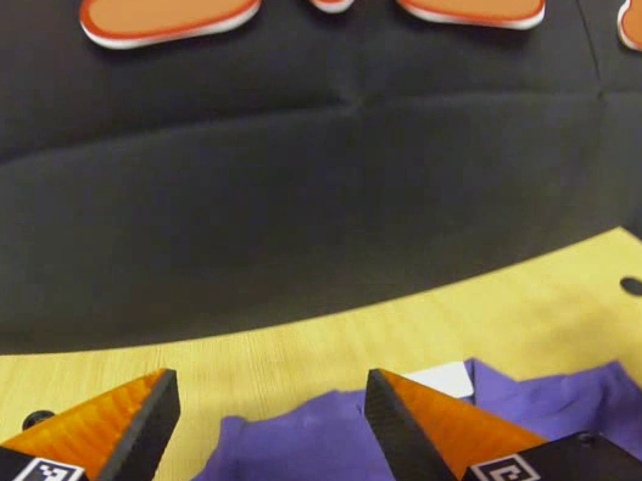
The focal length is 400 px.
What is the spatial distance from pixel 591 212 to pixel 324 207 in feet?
1.591

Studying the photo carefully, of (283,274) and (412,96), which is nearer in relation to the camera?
(412,96)

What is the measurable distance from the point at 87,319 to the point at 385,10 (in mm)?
493

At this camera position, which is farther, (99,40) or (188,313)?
(188,313)

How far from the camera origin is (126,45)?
8.39 inches

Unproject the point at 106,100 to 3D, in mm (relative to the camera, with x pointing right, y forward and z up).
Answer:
(-160, 245, 121)

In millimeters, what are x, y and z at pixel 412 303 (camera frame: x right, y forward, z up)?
(131, 539, -102)

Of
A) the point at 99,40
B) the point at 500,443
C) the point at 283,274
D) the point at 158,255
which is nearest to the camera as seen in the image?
the point at 500,443

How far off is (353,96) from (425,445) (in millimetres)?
280

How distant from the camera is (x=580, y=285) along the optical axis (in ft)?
1.683

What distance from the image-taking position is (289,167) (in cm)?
32.9

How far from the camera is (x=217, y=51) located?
24.1cm

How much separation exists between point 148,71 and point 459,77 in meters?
0.260

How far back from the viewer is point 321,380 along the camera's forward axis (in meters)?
0.433

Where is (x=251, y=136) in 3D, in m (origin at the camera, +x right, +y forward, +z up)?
(-0.054, 0.299, 0.094)

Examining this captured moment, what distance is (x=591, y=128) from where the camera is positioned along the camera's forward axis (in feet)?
1.301

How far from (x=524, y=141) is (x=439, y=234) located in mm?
159

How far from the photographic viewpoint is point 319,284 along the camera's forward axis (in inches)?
18.12

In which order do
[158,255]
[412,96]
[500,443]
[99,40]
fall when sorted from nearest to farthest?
[500,443]
[99,40]
[412,96]
[158,255]

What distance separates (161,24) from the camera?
21.1 cm

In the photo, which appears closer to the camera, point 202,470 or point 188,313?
point 202,470

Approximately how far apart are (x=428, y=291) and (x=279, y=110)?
0.380m

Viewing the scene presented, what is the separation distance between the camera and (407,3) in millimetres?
239
